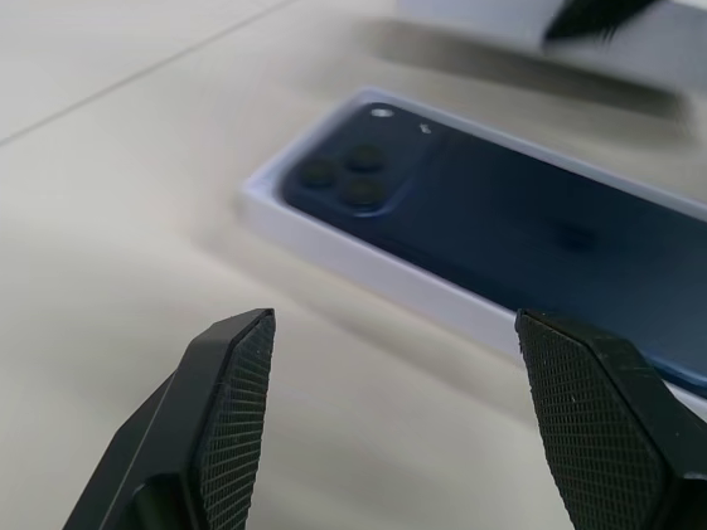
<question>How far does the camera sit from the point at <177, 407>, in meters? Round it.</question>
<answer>It's roughly 0.07 m from the lens.</answer>
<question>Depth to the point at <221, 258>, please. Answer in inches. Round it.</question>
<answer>That's 7 in.</answer>
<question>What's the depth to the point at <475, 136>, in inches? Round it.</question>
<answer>Depth: 8 in.</answer>
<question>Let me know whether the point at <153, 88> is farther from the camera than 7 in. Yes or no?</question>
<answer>yes</answer>
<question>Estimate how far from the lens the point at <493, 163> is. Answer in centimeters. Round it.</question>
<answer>The point at <493, 163> sits about 20 cm away.</answer>
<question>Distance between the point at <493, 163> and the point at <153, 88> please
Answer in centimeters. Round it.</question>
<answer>Roughly 18 cm in a straight line.</answer>
